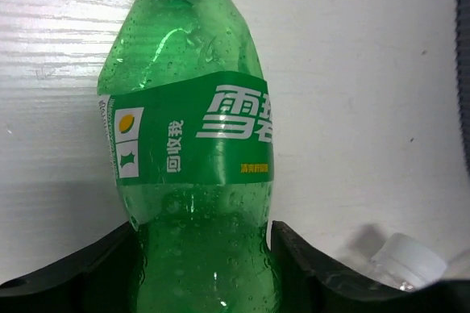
[request] If the arms must not cross, with one working from the image's left and the other from its right, which object goes to the right arm, the green bottle near [185, 103] or the white cap near [404, 256]?
[reply] the white cap
[request] From the camera's view, would pushing the white cap near [404, 256] on its right side make it slide toward the green bottle near [185, 103]?
[reply] yes
